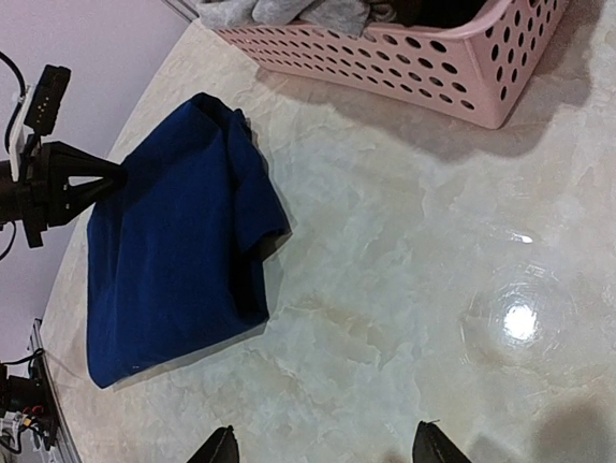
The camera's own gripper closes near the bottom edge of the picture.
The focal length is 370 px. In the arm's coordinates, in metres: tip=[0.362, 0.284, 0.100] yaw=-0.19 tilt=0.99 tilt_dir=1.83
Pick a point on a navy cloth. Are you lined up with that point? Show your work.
Navy cloth: pixel (177, 285)
Spot straight below the gripper: (427, 424)
Gap right in the picture ~ -0.153 m
Gap up in the picture ~ 0.093 m
Picture right, in the arm's axes = (cos(yaw), sin(yaw)) = (cos(-0.19), sin(-0.19)) = (0.982, -0.189)
Picture up, in the arm's axes = (-sin(yaw), cos(yaw)) = (0.189, 0.982)
Move = gap right * picture right + gap up * picture up = -0.153 * (0.982, -0.189) + 0.093 * (0.189, 0.982) = (-0.133, 0.120) m
Goal = tip + move = (0.362, 0.284) + (-0.133, 0.120) = (0.229, 0.404) m
Length of the move = sqrt((-0.133)**2 + 0.120**2) = 0.179 m
Lined up (within 0.02 m)? 0.179 >= 0.02, so no
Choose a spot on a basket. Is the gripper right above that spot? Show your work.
Basket: pixel (468, 72)
Spot straight below the gripper: (427, 424)
Gap right in the picture ~ 0.062 m
Gap up in the picture ~ 0.148 m
Picture right, in the arm's axes = (cos(yaw), sin(yaw)) = (cos(-0.19), sin(-0.19)) = (0.982, -0.189)
Picture up, in the arm's axes = (-sin(yaw), cos(yaw)) = (0.189, 0.982)
Move = gap right * picture right + gap up * picture up = 0.062 * (0.982, -0.189) + 0.148 * (0.189, 0.982) = (0.089, 0.134) m
Goal = tip + move = (0.362, 0.284) + (0.089, 0.134) = (0.451, 0.418) m
Length of the move = sqrt(0.089**2 + 0.134**2) = 0.161 m
Lined up (within 0.02 m)? 0.161 >= 0.02, so no
